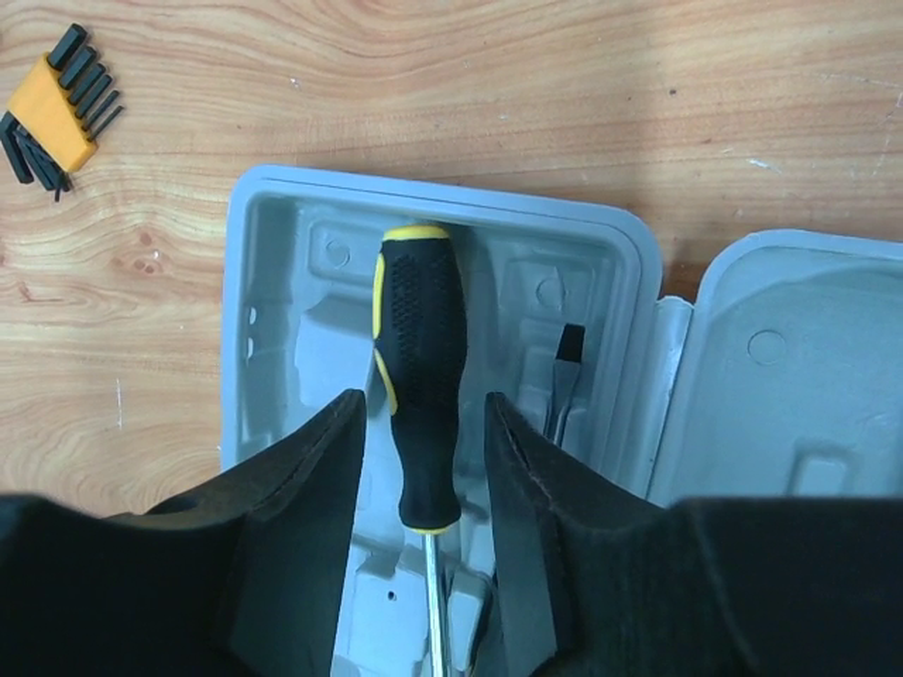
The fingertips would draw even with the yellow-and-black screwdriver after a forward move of fifteen millimetres.
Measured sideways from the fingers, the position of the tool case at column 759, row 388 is eighty-three millimetres to the right.
